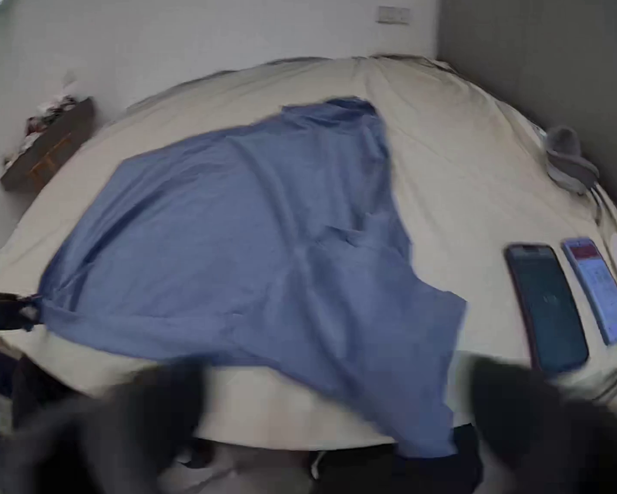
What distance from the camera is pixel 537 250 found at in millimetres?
232

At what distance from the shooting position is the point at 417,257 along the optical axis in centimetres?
27.1

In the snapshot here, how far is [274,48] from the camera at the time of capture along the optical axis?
95.2cm

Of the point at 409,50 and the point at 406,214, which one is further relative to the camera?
the point at 409,50

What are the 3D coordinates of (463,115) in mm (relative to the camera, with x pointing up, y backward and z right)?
(382, -544, 433)

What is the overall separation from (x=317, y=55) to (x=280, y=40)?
0.21 m

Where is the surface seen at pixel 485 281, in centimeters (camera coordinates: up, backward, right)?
(-4.1, -23.1, 20.3)

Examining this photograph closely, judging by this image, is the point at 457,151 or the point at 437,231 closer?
the point at 437,231

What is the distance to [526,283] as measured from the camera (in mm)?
207

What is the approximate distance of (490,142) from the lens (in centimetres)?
44.3

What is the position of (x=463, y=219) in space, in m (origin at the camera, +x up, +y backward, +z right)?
(0.040, -0.299, 0.217)

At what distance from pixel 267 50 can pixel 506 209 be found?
1240mm

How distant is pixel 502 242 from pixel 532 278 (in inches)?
2.71

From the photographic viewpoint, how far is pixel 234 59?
0.97m

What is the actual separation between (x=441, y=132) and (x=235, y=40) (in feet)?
3.52

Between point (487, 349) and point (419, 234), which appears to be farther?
point (419, 234)

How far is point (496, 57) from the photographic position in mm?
603

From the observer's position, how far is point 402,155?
422mm

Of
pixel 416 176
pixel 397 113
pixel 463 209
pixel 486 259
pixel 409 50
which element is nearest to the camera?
pixel 486 259

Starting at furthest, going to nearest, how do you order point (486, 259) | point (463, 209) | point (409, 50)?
point (409, 50), point (463, 209), point (486, 259)

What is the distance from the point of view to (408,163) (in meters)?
0.40

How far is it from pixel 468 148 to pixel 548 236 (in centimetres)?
27.1

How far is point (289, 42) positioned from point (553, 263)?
4.375 ft
